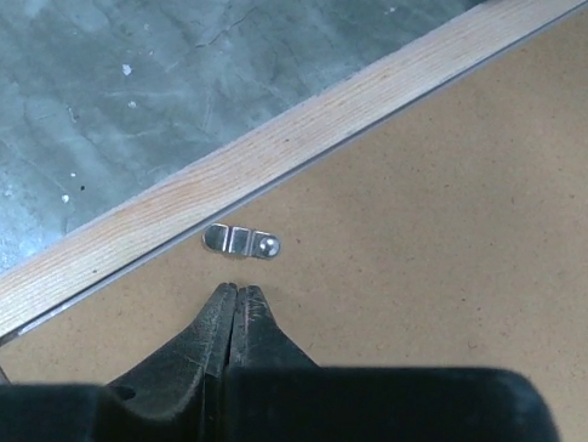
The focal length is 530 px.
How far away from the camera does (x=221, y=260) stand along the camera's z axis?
0.154 metres

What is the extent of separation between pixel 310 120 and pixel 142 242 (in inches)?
2.39

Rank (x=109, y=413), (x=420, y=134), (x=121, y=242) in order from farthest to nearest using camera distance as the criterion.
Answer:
(x=420, y=134) > (x=121, y=242) > (x=109, y=413)

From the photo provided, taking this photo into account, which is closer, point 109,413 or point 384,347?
point 109,413

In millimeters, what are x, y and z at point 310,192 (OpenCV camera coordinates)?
(5, -8, 159)

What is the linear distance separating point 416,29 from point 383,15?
0.040ft

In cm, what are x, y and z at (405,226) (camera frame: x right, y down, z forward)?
(3.4, 0.2, 16.3)

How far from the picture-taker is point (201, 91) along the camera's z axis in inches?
6.60

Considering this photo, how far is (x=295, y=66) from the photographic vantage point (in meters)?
0.173

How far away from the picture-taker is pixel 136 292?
149 millimetres

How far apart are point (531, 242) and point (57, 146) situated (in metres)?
0.152

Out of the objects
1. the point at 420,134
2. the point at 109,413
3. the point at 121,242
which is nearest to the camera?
the point at 109,413

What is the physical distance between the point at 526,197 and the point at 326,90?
0.236 ft

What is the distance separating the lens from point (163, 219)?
0.146m

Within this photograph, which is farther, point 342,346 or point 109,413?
point 342,346

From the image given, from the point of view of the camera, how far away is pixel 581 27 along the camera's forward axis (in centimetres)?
17.7

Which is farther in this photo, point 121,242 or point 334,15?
point 334,15

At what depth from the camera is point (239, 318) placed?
0.115m

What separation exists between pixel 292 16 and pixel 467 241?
9.1 centimetres

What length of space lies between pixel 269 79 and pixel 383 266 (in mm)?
70

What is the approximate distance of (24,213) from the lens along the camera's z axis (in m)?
0.157

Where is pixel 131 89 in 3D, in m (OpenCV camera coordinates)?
(-0.052, -0.041, 0.164)

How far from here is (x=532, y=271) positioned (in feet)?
0.559
